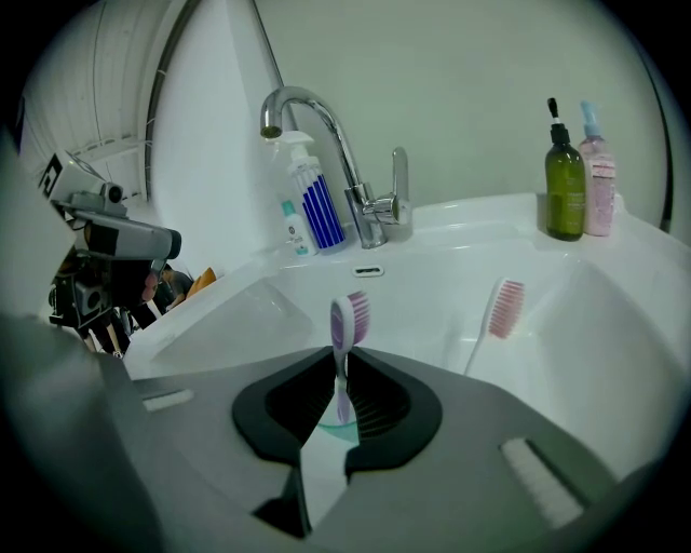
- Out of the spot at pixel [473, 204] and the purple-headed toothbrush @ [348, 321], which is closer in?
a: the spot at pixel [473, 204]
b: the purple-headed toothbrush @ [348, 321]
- b
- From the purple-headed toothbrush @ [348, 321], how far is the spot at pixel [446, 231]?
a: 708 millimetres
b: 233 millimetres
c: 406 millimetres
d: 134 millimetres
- b
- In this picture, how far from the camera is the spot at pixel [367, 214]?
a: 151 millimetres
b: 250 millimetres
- b
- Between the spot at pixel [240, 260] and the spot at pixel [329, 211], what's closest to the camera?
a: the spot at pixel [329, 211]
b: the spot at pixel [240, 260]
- a
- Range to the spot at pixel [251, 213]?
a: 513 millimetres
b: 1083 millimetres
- a
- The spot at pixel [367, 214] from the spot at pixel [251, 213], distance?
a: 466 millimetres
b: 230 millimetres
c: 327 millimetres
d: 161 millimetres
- a
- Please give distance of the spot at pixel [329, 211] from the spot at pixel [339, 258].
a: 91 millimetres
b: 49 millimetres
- a
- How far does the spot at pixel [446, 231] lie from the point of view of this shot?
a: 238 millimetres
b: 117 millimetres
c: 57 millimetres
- a
